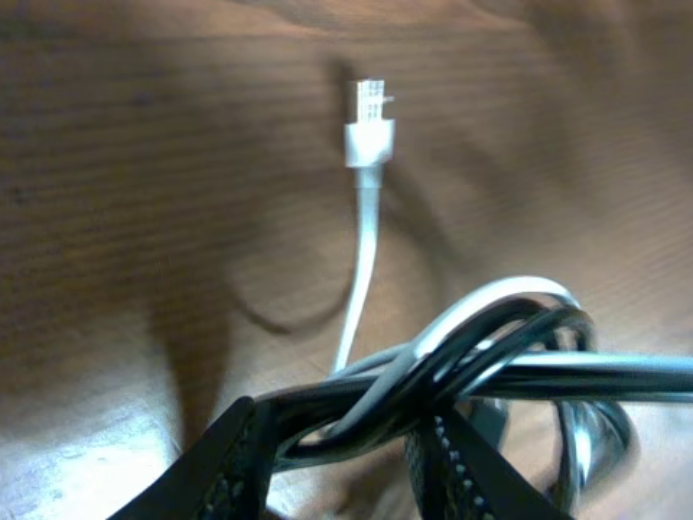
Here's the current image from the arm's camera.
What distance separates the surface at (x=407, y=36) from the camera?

16.9 centimeters

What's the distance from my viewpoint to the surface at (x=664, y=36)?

25.7 centimeters

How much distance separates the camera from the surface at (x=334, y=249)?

15.5 centimeters

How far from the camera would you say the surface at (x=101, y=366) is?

12.1 centimeters

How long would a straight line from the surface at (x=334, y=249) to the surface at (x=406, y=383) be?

7.6 centimeters

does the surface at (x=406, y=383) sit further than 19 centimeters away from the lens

no

